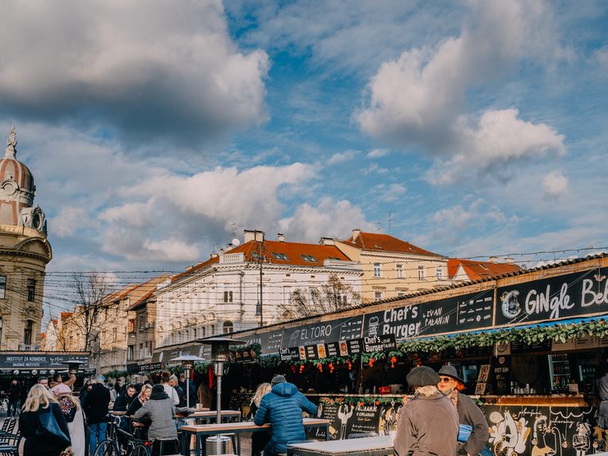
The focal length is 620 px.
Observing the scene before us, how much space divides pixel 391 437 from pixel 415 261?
57.8 metres

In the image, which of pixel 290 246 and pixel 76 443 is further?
pixel 290 246

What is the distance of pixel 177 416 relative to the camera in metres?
11.5

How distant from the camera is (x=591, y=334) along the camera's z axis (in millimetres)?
10465

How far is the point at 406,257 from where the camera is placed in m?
63.8

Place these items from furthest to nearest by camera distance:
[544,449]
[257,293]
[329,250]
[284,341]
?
[329,250] → [257,293] → [284,341] → [544,449]

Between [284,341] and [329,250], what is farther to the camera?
[329,250]

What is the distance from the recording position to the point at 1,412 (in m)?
41.3

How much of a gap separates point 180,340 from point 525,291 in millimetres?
55173

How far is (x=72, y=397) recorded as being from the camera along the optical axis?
29.0ft

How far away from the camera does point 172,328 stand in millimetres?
67098

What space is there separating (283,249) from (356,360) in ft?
153

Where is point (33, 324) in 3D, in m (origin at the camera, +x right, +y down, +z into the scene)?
(-27.80, 9.98, 64.37)

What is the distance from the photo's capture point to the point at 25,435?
759 cm

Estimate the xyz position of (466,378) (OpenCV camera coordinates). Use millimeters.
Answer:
(4586, 4252, 17304)

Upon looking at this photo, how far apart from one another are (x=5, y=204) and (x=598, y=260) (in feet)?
216

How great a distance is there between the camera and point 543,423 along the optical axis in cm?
1129

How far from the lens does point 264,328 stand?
25.3 metres

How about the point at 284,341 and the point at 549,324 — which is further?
the point at 284,341

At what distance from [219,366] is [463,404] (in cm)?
654

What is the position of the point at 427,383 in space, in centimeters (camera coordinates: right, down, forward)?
(113, 142, 562)

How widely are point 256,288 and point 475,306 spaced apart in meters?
43.4

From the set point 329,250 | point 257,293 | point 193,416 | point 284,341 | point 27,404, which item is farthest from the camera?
point 329,250
